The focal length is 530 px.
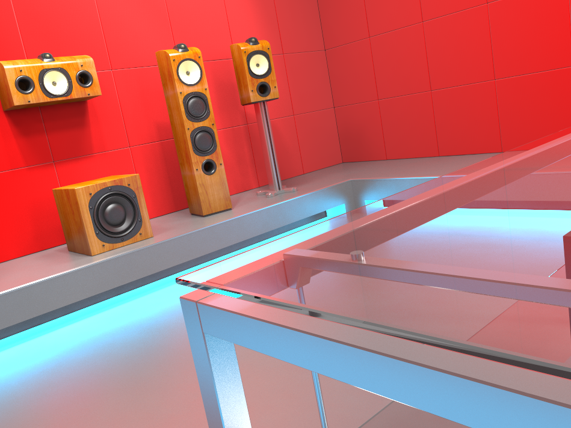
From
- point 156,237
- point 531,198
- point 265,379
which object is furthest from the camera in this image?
point 156,237

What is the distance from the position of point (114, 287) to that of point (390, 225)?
2412 mm

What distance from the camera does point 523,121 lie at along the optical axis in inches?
141

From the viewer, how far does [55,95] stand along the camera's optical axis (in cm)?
296

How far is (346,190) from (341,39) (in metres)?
1.52

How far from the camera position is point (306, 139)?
4561 millimetres

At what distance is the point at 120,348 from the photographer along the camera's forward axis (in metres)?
2.12

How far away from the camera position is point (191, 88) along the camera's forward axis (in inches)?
126

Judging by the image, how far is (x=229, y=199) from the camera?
11.1ft

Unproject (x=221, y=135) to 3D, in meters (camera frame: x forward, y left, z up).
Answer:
(3.98, 0.48, 0.59)

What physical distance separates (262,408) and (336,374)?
130 cm

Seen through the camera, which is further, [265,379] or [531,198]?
[265,379]

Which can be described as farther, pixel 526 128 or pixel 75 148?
pixel 526 128

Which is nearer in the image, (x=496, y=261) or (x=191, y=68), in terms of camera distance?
(x=496, y=261)

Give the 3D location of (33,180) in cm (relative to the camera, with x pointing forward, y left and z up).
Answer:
(312, 148, 20)

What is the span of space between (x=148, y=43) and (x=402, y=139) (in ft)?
6.81

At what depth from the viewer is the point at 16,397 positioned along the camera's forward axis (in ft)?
6.04

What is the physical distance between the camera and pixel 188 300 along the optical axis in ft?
1.29

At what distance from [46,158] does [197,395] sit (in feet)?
6.91

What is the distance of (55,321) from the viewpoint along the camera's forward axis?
2.60 m

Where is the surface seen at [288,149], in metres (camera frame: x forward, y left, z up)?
(4.43, -0.02, 0.53)

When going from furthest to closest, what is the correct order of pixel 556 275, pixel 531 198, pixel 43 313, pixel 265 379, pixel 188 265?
pixel 188 265 > pixel 43 313 > pixel 265 379 > pixel 531 198 > pixel 556 275

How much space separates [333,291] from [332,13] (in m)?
4.57
